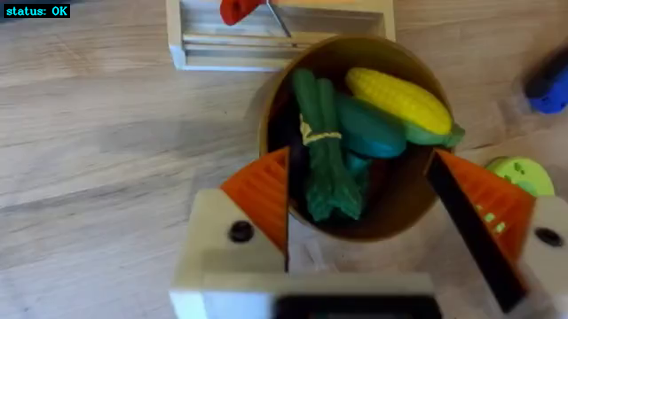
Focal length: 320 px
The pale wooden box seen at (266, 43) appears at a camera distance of 28.2 cm.
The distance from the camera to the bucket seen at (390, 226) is 25.2 cm.
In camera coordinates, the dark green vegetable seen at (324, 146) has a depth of 21.7 cm.
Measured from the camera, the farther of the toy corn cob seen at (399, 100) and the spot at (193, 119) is the spot at (193, 119).
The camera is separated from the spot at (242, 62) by 30.2 cm.
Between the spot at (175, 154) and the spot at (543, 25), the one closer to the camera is the spot at (175, 154).
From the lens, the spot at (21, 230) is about 25.1 cm away.
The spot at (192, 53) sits 28.6 cm from the camera.
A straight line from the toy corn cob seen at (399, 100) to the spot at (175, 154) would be 19.2 cm long.
